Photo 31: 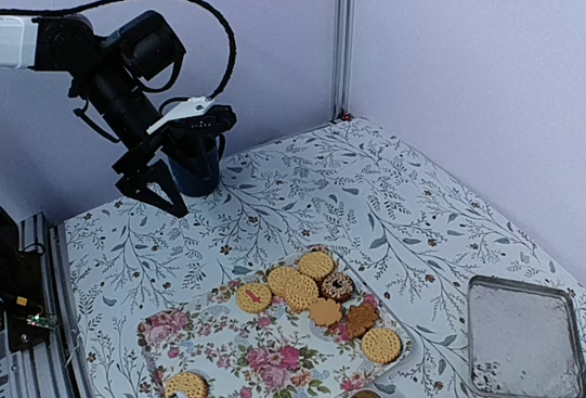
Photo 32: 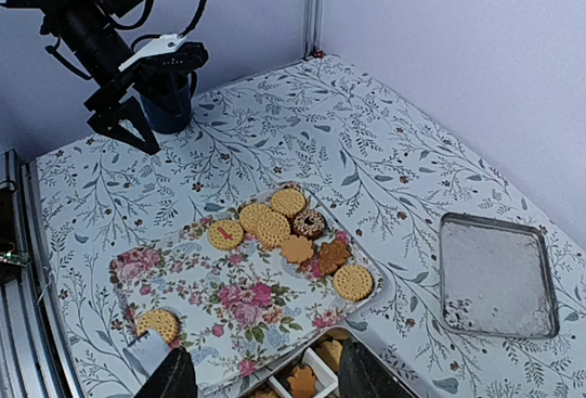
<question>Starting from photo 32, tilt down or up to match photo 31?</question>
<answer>Up.</answer>
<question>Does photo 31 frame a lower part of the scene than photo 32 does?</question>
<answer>No.</answer>
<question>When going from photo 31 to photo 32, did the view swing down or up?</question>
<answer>Down.</answer>
